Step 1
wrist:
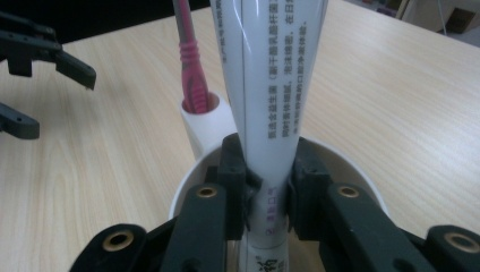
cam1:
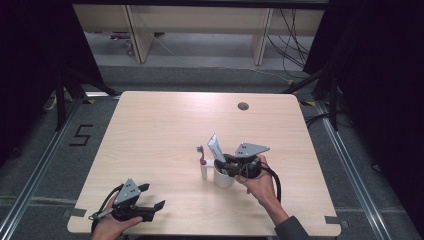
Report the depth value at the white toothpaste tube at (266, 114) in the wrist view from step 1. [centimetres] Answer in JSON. {"value_cm": 6.5}
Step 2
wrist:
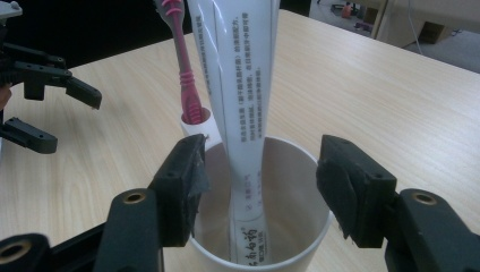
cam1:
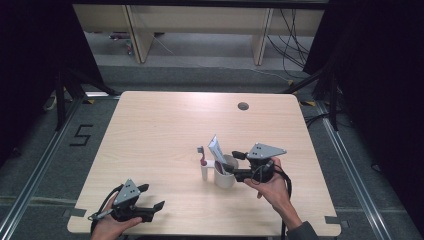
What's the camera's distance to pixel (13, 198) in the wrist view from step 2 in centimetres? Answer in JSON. {"value_cm": 24.3}
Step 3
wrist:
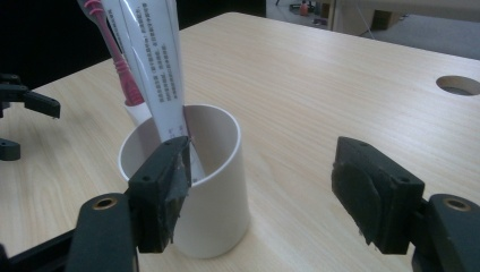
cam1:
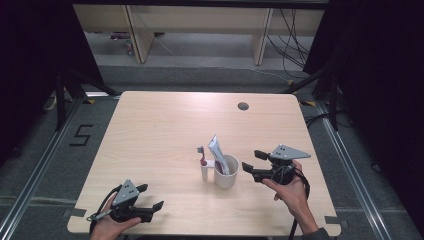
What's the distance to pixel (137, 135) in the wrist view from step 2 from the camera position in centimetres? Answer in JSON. {"value_cm": 30.2}
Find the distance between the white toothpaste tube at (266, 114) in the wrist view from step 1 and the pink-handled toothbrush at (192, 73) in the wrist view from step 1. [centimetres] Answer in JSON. {"value_cm": 6.3}
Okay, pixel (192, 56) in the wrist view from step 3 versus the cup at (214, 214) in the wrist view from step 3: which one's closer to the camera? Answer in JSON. {"value": "cup at (214, 214) in the wrist view from step 3"}
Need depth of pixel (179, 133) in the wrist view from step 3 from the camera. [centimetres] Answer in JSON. {"value_cm": 15.0}
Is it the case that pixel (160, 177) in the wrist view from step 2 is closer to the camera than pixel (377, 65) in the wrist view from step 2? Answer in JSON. {"value": true}
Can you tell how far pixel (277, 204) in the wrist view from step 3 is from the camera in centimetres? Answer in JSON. {"value_cm": 22.2}
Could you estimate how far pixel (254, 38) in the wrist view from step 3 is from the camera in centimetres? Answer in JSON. {"value_cm": 50.6}
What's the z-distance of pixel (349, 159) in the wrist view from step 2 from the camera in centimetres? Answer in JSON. {"value_cm": 7.9}
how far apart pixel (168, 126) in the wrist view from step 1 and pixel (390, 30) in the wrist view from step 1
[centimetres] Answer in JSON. {"value_cm": 37.5}
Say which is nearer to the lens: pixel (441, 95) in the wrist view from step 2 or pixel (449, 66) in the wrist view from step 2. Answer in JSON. {"value": "pixel (441, 95) in the wrist view from step 2"}
